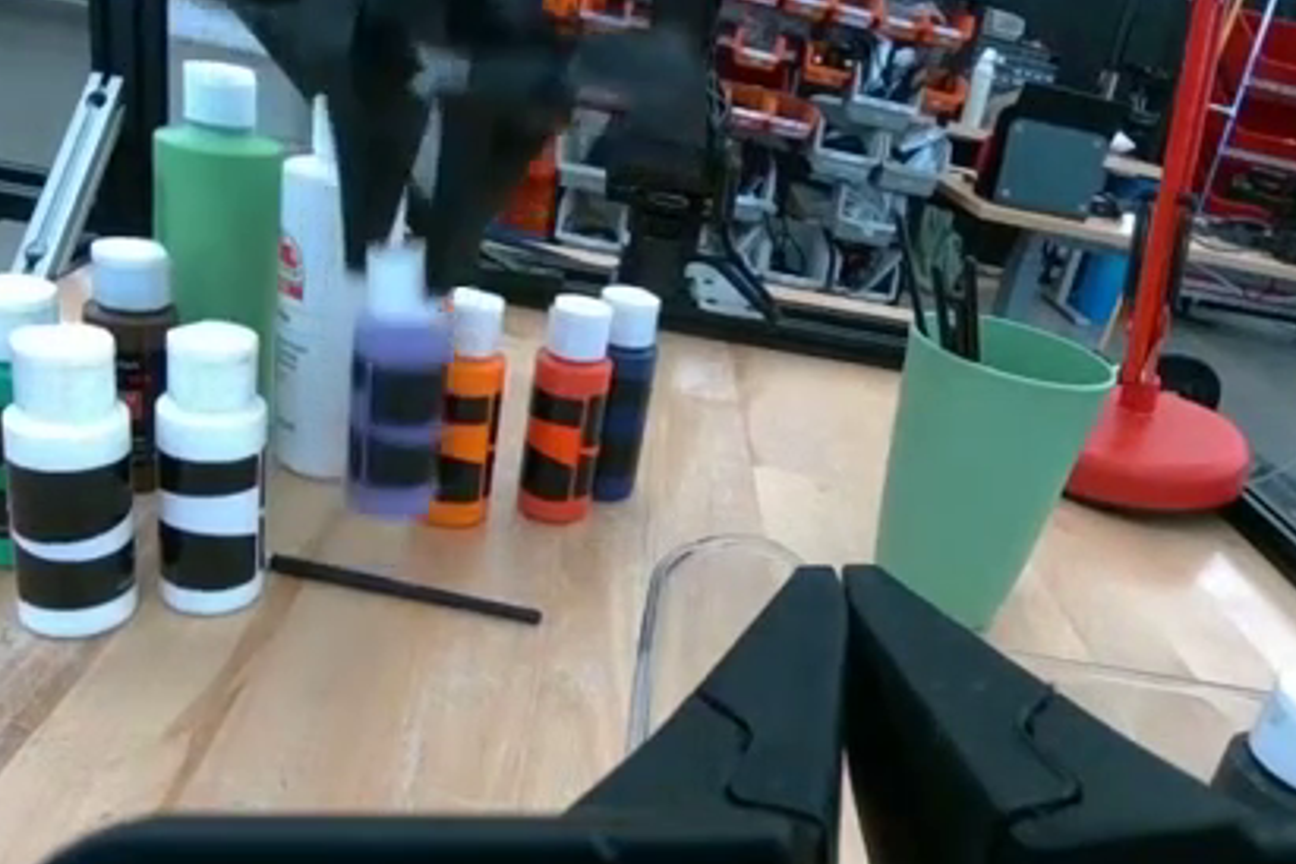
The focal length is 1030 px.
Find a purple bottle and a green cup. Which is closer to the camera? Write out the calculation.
Purple bottle: at (405, 332), depth: about 35.7 cm
Green cup: at (994, 420), depth: about 39.7 cm
Depths: 35.7 < 39.7
Answer: purple bottle
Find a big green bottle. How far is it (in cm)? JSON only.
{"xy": [216, 159], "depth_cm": 41.2}
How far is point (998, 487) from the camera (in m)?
0.411
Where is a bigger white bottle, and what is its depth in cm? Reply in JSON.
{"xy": [313, 297], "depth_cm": 41.0}
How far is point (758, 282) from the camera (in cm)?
77.3
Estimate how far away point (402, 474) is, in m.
0.380
